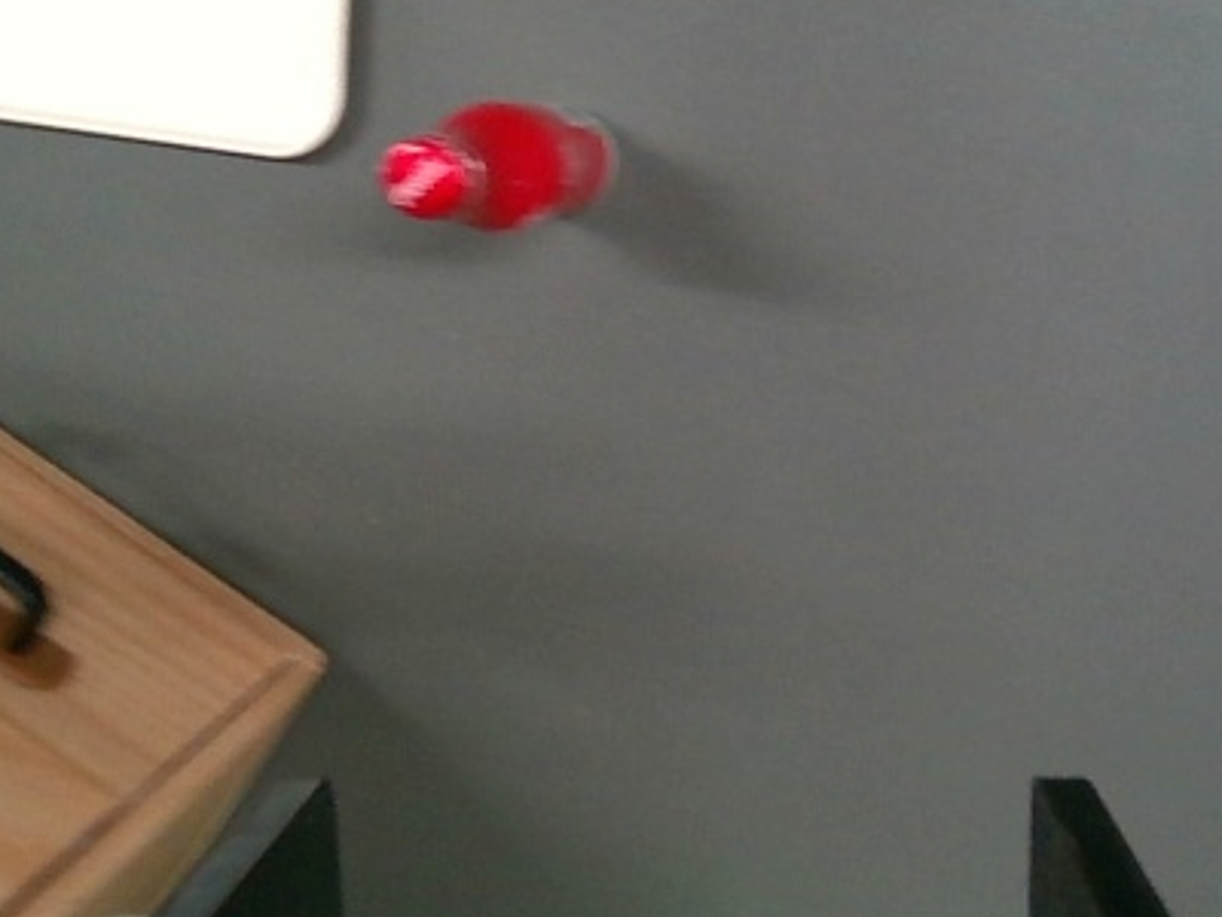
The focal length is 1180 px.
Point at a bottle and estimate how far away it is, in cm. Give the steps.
Position in the image: (502, 166)
Edges: (497, 102), (497, 230)
Span in the image = 230 − 102 = 128 px
Real span ≈ 5.2 cm
Distance = focal length × real span / span in the image = 1180 × 5.2 / 128 = 47.9 cm
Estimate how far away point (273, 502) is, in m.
0.622
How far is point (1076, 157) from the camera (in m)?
0.547
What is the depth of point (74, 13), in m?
0.570
